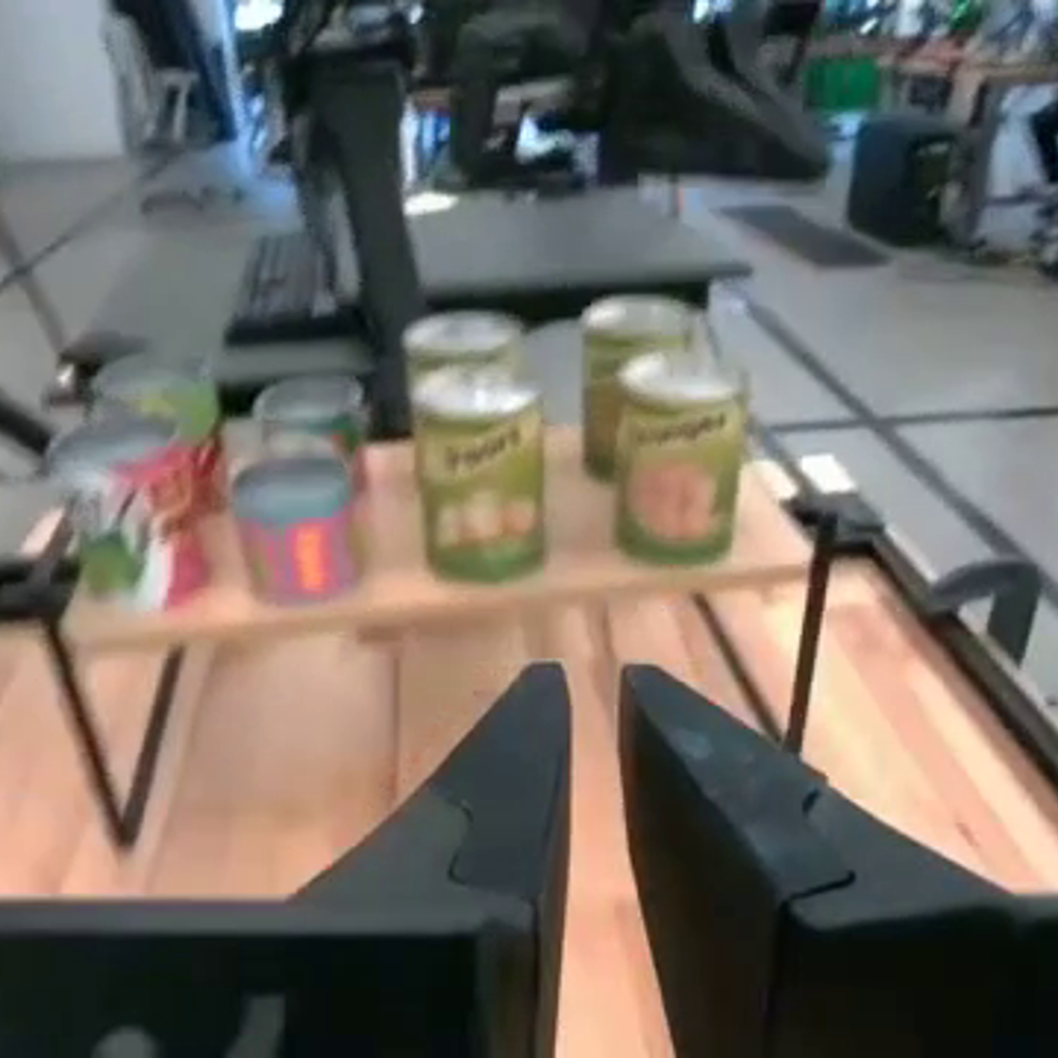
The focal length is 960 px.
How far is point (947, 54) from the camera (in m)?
4.681
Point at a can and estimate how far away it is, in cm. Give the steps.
Position in the image: (477, 401)
Endpoints: (475, 367), (486, 579)
Size in pixels = sqrt((486 - 475)**2 + (579 - 367)**2) = 212 px
Real size ~ 10.9 cm
Distance from the camera = focal length * real size / size in pixels = 960 * 10.9 / 212 = 49.4 cm
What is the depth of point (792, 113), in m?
0.343
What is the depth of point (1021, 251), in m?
4.384
